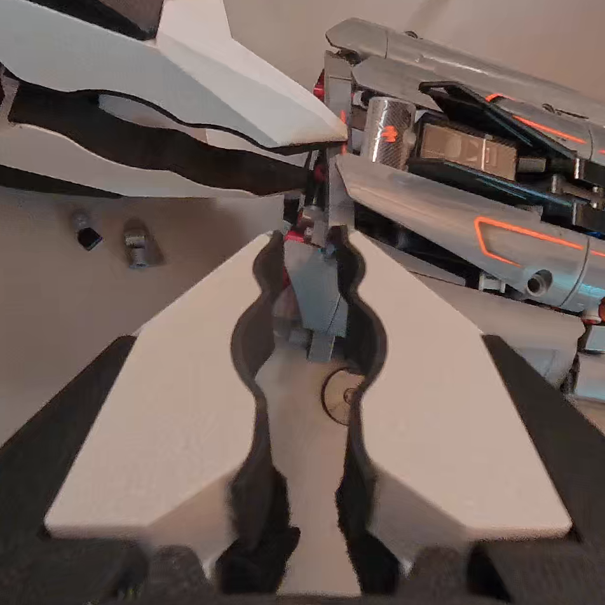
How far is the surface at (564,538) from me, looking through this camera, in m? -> Roughly 0.063 m
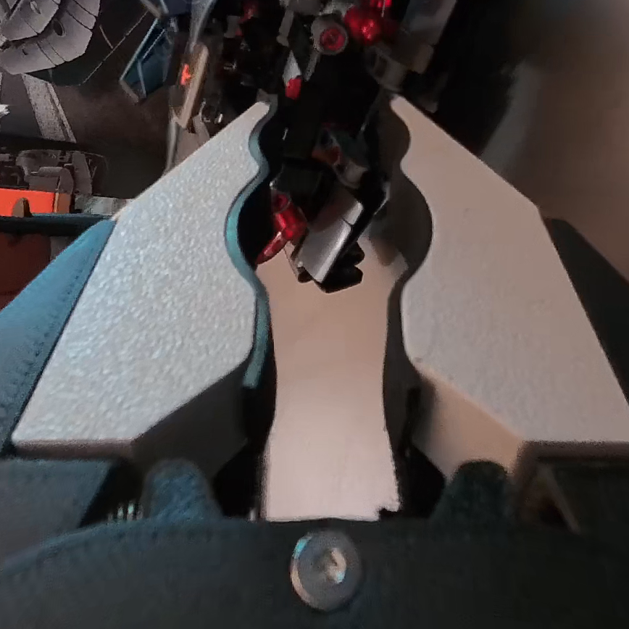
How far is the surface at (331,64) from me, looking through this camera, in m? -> Roughly 0.132 m
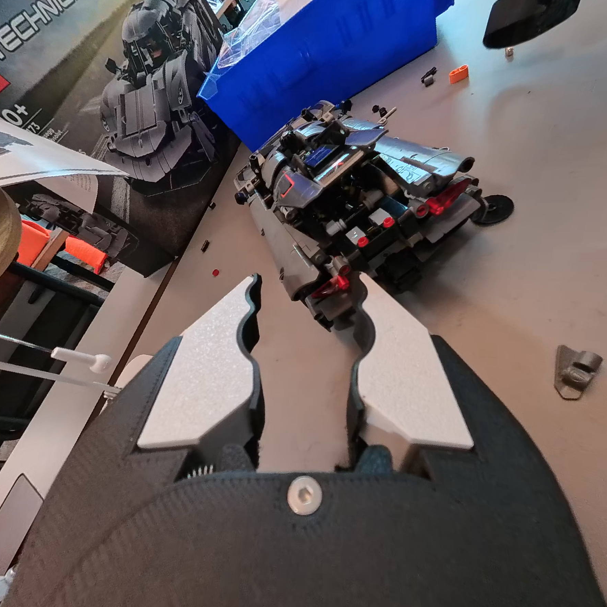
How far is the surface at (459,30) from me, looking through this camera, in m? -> Roughly 0.302 m
